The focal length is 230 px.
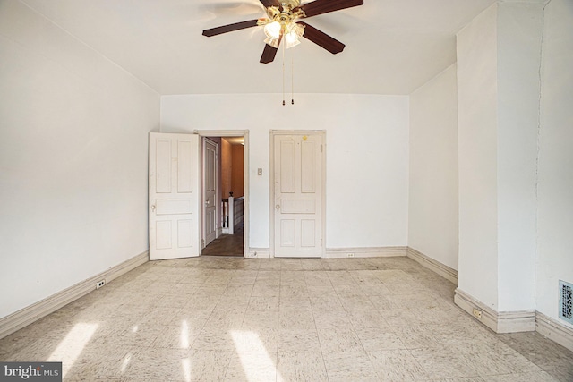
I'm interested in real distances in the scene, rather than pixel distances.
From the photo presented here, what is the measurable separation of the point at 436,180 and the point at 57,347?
4660 millimetres

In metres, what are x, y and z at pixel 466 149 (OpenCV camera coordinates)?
(1.87, -0.43, 2.39)

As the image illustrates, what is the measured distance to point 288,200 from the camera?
4227 mm

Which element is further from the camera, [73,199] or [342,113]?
[342,113]

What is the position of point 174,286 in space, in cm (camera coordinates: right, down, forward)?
(-147, 125, 301)

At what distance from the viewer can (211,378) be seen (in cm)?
156

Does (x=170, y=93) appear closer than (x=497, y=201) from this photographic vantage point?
No

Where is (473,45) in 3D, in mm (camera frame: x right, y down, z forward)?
(1882, -1471, 2320)

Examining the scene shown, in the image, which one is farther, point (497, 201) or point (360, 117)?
point (360, 117)

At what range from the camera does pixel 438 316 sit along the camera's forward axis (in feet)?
7.64

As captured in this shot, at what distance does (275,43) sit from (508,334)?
3349 mm

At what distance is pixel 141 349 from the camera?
1845 mm

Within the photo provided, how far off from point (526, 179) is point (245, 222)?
12.0ft

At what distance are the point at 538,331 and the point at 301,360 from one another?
216 centimetres

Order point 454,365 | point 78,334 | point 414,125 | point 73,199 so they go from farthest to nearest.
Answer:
point 414,125 → point 73,199 → point 78,334 → point 454,365

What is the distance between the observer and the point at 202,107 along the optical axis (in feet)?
13.9

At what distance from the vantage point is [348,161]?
4.23m

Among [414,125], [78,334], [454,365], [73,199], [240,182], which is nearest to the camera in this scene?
[454,365]

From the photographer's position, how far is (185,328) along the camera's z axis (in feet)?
6.95

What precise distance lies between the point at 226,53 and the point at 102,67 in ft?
5.42

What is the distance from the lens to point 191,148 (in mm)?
4129

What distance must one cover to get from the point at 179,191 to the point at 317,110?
2883mm

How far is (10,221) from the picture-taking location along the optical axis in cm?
203
